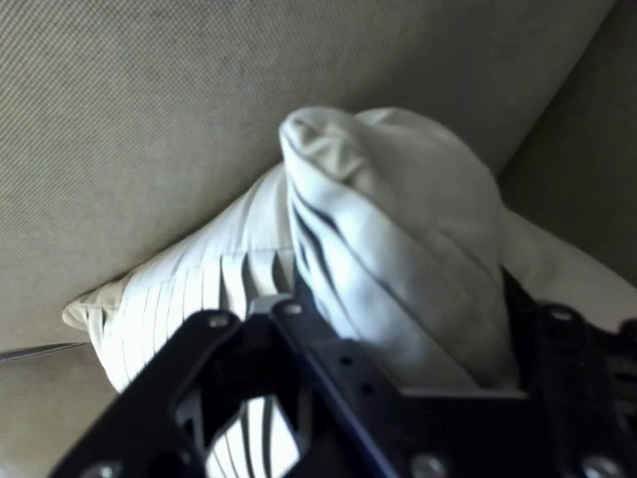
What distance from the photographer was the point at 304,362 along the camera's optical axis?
100mm

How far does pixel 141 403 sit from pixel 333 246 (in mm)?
59

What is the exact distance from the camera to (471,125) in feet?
0.82

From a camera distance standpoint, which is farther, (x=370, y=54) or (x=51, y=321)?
(x=51, y=321)

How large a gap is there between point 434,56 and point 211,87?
9.0 centimetres

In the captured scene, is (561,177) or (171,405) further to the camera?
(561,177)

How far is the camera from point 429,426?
7.7cm

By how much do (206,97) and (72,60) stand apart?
43 mm

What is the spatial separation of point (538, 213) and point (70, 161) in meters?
0.30

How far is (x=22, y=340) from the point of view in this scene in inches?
12.34

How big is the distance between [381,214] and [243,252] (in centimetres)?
6.9

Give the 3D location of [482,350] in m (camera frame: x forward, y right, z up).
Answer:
(0.124, 0.041, -0.028)

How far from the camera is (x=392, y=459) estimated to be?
70 millimetres

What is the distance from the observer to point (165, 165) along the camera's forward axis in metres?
0.19

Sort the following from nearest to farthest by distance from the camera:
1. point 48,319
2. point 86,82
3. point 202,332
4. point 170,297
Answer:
1. point 202,332
2. point 86,82
3. point 170,297
4. point 48,319

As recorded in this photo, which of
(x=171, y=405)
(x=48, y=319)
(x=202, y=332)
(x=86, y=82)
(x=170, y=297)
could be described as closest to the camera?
(x=171, y=405)

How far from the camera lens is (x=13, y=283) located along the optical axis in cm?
24.1

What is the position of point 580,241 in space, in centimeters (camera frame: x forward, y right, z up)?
(32.9, 17.2, -0.2)

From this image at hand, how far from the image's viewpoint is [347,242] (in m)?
0.12

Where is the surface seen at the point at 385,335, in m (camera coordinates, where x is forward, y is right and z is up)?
(0.119, 0.016, -0.023)

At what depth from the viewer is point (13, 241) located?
212mm

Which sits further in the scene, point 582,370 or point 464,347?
point 464,347

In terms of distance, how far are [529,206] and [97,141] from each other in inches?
11.33
